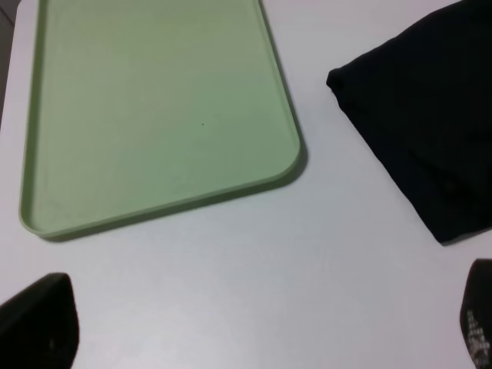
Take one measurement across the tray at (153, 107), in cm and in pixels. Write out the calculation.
Physical size ≈ 27.7 cm
Edge pixels: (28, 120), (296, 120)
Size in the image = 296 - 28 = 268 px
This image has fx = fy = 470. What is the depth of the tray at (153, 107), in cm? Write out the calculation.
Distance from the camera = focal length * physical size / size in the image = 470 * 27.7 / 268 = 48.6 cm
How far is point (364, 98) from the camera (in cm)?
42.0
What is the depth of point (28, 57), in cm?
55.0
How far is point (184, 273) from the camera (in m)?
0.39
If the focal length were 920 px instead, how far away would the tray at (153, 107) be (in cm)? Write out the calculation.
Distance from the camera = focal length * physical size / size in the image = 920 * 27.7 / 268 = 95.1 cm
